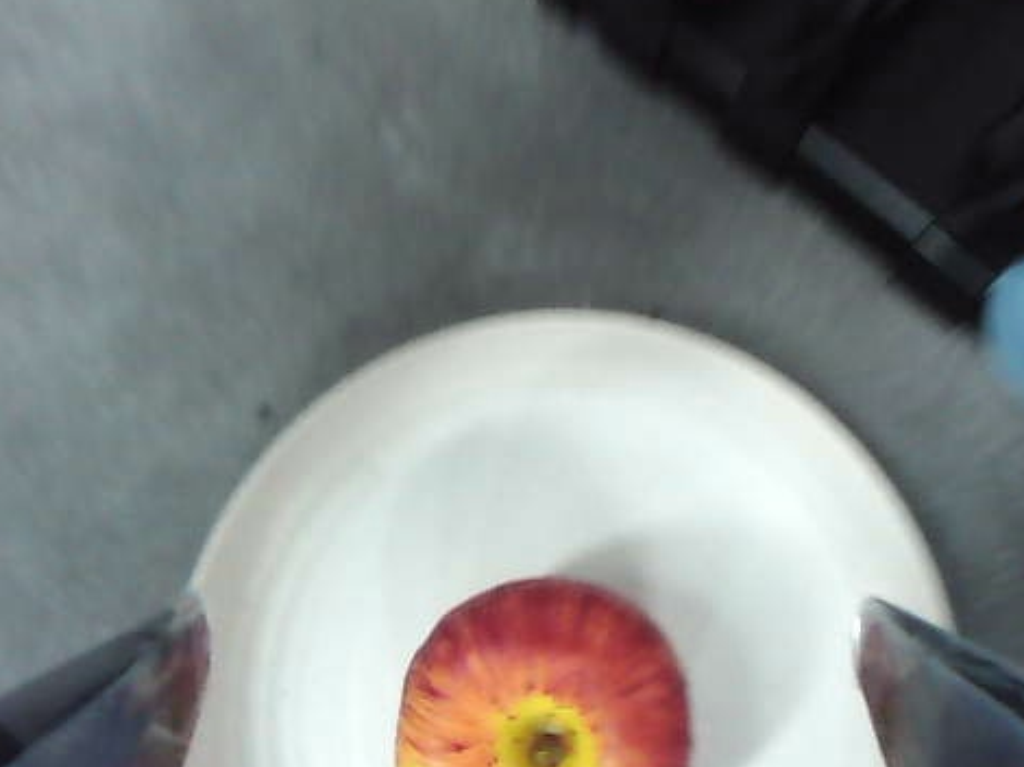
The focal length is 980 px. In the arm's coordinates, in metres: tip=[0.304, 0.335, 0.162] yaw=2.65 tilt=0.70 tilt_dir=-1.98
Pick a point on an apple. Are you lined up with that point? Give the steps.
Apple: at (543, 731)
Where the gripper would land if lowered straight down: (559, 675)
Gap right in the image ≈ -0.003 m
Gap up in the image ≈ -0.011 m
Image right, in the arm's axes = (cos(yaw), sin(yaw)) = (cos(2.65), sin(2.65)) = (-0.882, 0.472)
Image up, in the arm's axes = (-sin(yaw), cos(yaw)) = (-0.472, -0.882)
Move = gap right × image right + gap up × image up = -0.003 × (-0.882, 0.472) + (-0.011) × (-0.472, -0.882) = (0.008, 0.008) m
New position = tip + move = (0.304, 0.335) + (0.008, 0.008) = (0.312, 0.343) m
Distance to move = √(0.008² + 0.008²) = 0.011 m
Lined up (within 0.02 m)? 0.011 < 0.02, so yes
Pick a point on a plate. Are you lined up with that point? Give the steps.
Plate: at (565, 484)
Where the gripper would land if lowered straight down: (559, 675)
Gap right in the image ≈ 0.000 m
Gap up in the image ≈ 0.058 m
Image right, in the arm's axes = (cos(yaw), sin(yaw)) = (cos(2.65), sin(2.65)) = (-0.882, 0.472)
Image up, in the arm's axes = (-sin(yaw), cos(yaw)) = (-0.472, -0.882)
Move = gap right × image right + gap up × image up = 0.000 × (-0.882, 0.472) + 0.058 × (-0.472, -0.882) = (-0.027, -0.051) m
New position = tip + move = (0.304, 0.335) + (-0.027, -0.051) = (0.277, 0.284) m
Distance to move = √((-0.027)² + (-0.051)²) = 0.058 m
Lined up (within 0.02 m)? 0.058 ≥ 0.02, so no
